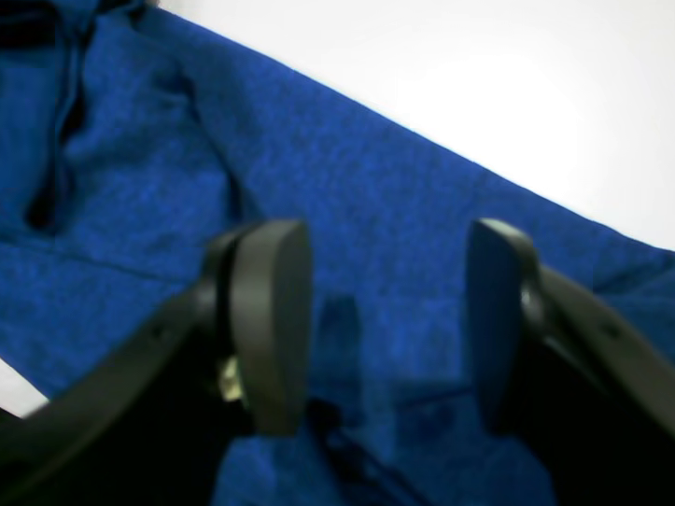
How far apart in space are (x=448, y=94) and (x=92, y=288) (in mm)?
152

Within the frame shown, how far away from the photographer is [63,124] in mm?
213

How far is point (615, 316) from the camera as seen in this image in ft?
0.249

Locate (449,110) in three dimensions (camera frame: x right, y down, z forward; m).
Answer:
(0.041, -0.051, 0.185)

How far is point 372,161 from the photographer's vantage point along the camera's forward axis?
193mm

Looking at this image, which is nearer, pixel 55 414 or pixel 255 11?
pixel 55 414

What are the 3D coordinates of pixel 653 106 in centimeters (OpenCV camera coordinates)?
(10.9, -5.1, 16.6)

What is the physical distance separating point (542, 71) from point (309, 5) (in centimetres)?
9.0

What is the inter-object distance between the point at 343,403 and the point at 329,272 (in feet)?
0.160

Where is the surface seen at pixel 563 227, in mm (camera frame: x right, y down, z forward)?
(79, -9, 171)

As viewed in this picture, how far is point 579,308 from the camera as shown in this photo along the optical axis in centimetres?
7.8

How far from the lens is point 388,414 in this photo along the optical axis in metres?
0.177

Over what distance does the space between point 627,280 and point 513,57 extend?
88mm

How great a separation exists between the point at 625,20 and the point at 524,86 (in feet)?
0.132

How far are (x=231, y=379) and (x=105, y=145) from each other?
14.6cm

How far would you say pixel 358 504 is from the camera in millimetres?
175

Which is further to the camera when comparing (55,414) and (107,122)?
(107,122)

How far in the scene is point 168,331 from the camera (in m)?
0.083

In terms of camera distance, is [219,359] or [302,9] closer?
[219,359]

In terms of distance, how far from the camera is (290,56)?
0.202 meters

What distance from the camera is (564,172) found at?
0.174 metres
